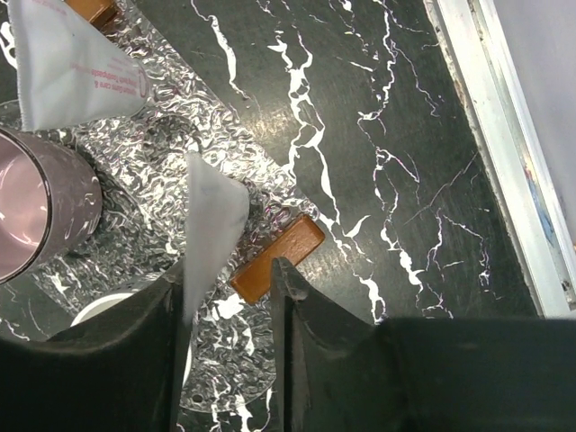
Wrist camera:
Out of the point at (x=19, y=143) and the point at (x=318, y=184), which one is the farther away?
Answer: As for the point at (x=19, y=143) and the point at (x=318, y=184), the farther away is the point at (x=318, y=184).
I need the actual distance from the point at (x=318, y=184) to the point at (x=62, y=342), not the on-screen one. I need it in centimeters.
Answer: The 3D distance between the point at (x=318, y=184) and the point at (x=62, y=342) comes to 24.5 cm.
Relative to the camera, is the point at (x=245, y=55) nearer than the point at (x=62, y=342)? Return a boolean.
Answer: False
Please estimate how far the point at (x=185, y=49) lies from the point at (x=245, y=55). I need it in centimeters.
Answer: The estimated distance from the point at (x=245, y=55) to the point at (x=185, y=49) is 4.3 cm.
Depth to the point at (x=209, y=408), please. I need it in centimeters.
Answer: In camera coordinates, the point at (x=209, y=408) has a depth of 30.5 cm.
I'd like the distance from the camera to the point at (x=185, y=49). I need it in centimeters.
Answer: Relative to the camera, the point at (x=185, y=49) sits at a depth of 27.7 cm.
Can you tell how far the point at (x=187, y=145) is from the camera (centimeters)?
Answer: The point at (x=187, y=145) has a depth from the camera of 28.0 cm.
